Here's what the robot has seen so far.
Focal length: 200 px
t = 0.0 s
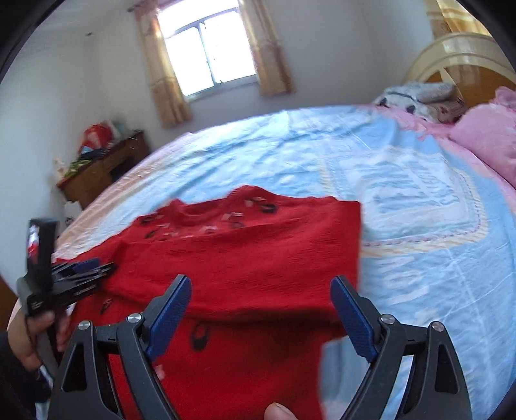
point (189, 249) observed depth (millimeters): 224
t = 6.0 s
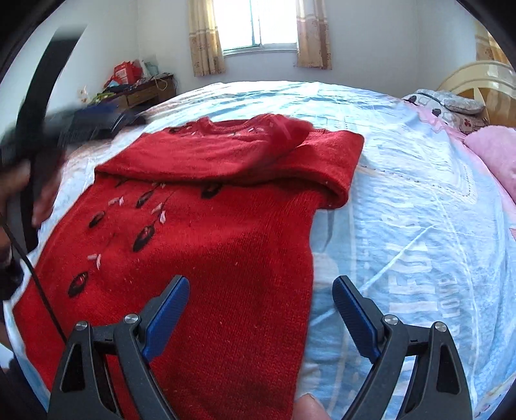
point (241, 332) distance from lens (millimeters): 97
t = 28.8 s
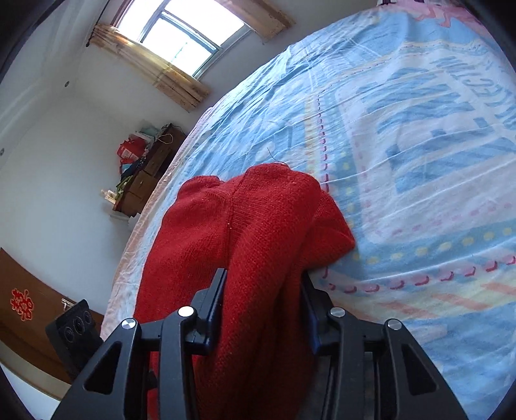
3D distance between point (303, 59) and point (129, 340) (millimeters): 607
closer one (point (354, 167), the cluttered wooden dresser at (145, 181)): point (354, 167)
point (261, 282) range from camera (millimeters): 85
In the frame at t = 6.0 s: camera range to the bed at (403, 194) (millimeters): 176
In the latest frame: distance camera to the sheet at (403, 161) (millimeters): 99
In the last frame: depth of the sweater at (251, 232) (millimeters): 102
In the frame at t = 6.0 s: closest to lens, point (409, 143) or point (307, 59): point (409, 143)
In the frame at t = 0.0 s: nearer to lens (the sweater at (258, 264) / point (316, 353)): point (316, 353)
